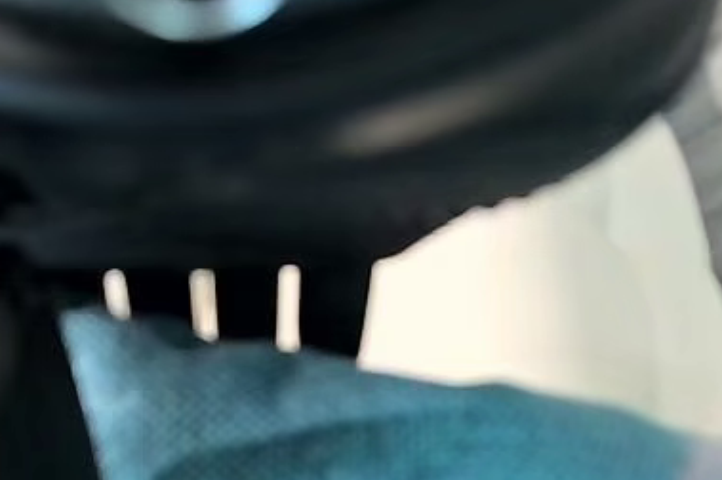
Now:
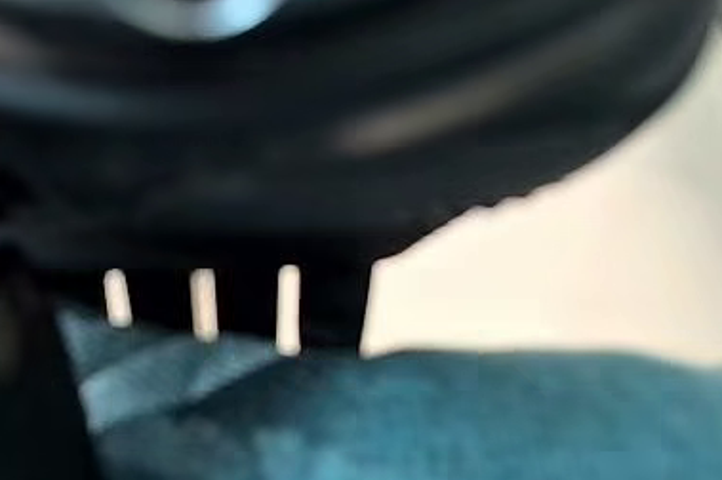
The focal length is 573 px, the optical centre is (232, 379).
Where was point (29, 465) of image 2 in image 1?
on the gripper
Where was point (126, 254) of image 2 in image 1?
on the gripper
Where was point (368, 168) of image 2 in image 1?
on the gripper
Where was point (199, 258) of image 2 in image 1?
on the gripper
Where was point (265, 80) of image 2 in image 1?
on the gripper
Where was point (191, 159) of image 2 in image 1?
on the gripper
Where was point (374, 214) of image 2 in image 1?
on the gripper
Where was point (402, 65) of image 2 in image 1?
on the gripper
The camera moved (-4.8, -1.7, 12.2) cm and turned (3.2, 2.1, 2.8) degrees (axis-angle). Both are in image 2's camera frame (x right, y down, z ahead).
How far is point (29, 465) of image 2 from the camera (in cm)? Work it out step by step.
In image 1: it moves with the camera, so can't triangulate
Depth ≈ 6.5 cm
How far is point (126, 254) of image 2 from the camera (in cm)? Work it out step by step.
In image 1: it moves with the camera, so can't triangulate
Depth ≈ 7.4 cm
